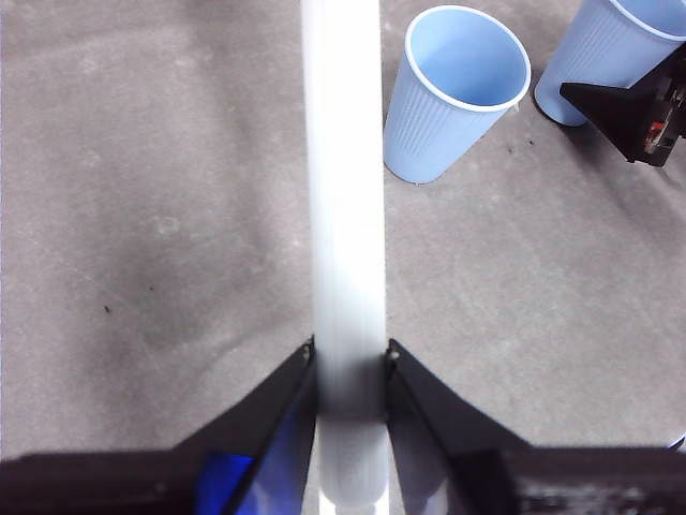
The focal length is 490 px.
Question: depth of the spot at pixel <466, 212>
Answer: 38.8 centimeters.

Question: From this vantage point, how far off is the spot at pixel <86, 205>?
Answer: Looks like 32.5 centimeters.

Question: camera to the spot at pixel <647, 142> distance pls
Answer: Estimated at 35.8 centimeters.

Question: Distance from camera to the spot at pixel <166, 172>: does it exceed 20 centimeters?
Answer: yes

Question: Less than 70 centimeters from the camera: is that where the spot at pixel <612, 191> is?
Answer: yes

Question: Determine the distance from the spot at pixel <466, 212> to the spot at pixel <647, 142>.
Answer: approx 13.7 centimeters

